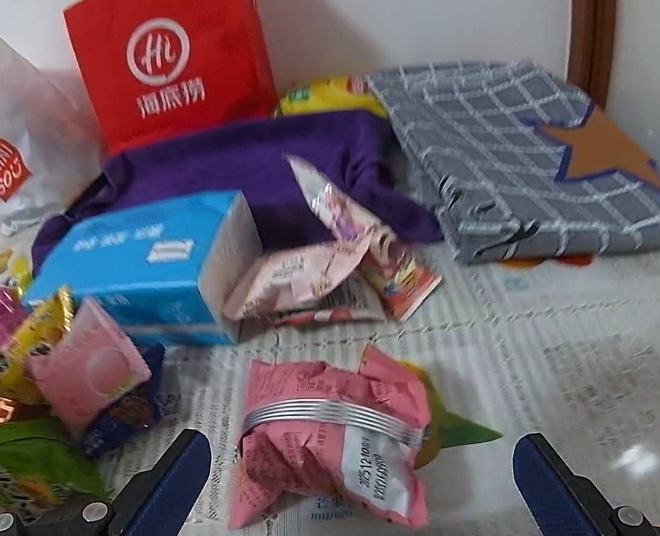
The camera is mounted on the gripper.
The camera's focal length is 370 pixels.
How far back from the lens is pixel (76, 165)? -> 42.6 centimeters
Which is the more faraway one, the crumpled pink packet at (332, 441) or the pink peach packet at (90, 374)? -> the pink peach packet
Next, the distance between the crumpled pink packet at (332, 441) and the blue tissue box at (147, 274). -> 13.1 centimeters
